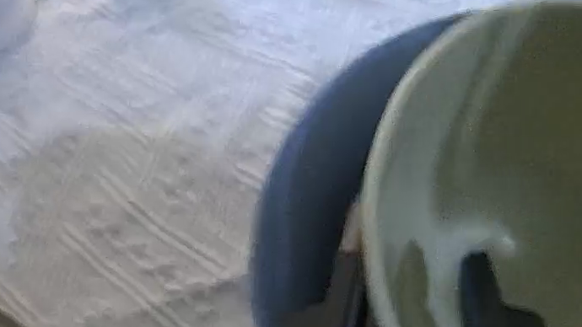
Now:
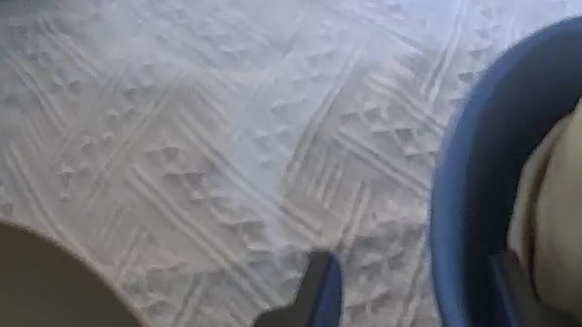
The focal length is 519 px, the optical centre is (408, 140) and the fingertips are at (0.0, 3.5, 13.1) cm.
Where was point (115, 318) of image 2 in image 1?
out of view
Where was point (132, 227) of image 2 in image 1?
[67, 280]
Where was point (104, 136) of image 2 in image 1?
[39, 201]
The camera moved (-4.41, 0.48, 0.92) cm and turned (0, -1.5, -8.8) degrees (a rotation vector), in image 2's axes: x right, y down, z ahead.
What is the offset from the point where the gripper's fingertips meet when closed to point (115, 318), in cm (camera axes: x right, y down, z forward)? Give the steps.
In image 1: out of view, so can't triangulate
Depth by eye ≈ 11.9 cm
Right of the camera ≈ -8.0 cm
Down from the camera ≈ 4.8 cm
Offset = (right, down, depth) - fingertips = (-8.0, 4.8, 11.9) - (0.0, 3.5, 13.1) = (-8.0, 1.3, -1.2) cm
Is that point where the fingertips would close? no
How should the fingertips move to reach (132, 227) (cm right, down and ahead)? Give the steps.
In image 1: (67, 280)
Lens distortion: too large to triangulate
Depth by eye ≈ 18.1 cm
Right of the camera ≈ -10.9 cm
Down from the camera ≈ 3.4 cm
Offset = (right, down, depth) - fingertips = (-10.9, 3.4, 18.1) - (0.0, 3.5, 13.1) = (-10.9, -0.1, 5.0) cm
Is that point where the fingertips would close? no
